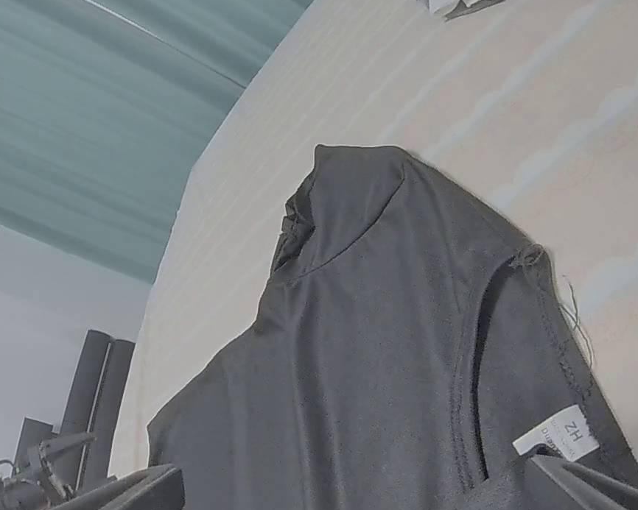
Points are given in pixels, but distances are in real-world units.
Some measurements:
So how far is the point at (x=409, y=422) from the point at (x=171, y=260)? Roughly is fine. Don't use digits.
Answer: Ninety-seven centimetres
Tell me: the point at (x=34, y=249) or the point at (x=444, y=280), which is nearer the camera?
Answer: The point at (x=444, y=280)
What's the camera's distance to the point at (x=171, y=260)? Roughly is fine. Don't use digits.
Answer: One hundred four centimetres
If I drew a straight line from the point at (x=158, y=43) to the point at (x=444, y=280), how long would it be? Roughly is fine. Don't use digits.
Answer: One hundred sixty-one centimetres
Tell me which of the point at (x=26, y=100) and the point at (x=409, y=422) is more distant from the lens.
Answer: The point at (x=26, y=100)
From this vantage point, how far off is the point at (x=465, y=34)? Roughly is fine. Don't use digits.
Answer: Thirty centimetres
